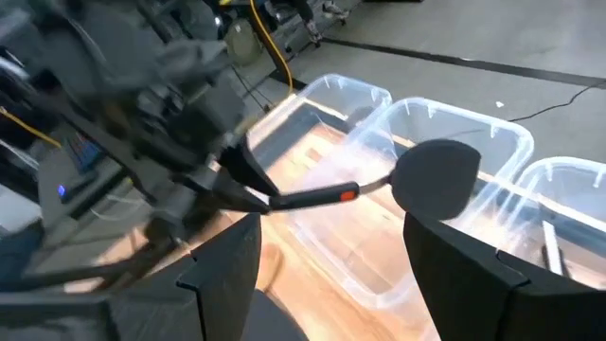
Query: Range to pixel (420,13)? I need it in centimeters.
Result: 271 cm
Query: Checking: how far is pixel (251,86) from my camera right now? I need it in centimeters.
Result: 315 cm
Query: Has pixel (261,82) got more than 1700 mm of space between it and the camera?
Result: yes
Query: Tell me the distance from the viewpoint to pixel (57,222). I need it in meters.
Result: 0.89 m
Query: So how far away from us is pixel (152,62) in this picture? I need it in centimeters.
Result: 22 cm
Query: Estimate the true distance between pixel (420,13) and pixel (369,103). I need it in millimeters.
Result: 2684 mm
